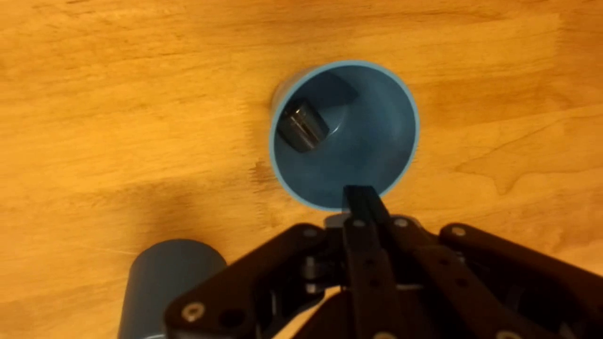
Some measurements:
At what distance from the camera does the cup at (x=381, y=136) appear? About 21.3 cm
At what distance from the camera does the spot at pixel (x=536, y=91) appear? About 27.5 cm
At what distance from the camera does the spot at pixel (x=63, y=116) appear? About 21.6 cm
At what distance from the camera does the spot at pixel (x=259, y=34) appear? About 22.0 cm
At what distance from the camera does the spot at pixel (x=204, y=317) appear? About 8.2 cm
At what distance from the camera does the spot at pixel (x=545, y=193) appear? About 31.6 cm
